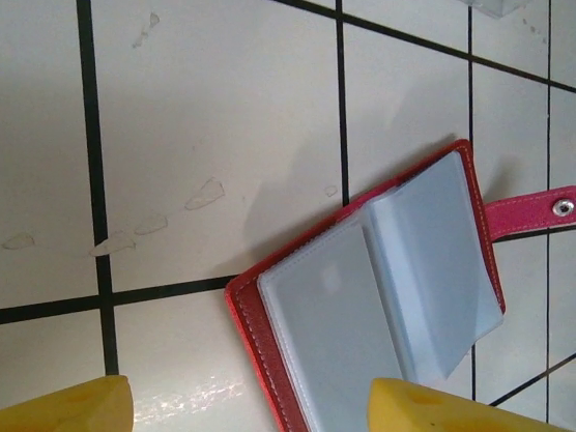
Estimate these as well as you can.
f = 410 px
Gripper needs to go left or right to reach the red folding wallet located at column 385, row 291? Right.
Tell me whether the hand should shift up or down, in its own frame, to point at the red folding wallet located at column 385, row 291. Down.
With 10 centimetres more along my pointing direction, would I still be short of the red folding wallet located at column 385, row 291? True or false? False.
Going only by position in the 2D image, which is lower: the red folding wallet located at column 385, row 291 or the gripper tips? The gripper tips.
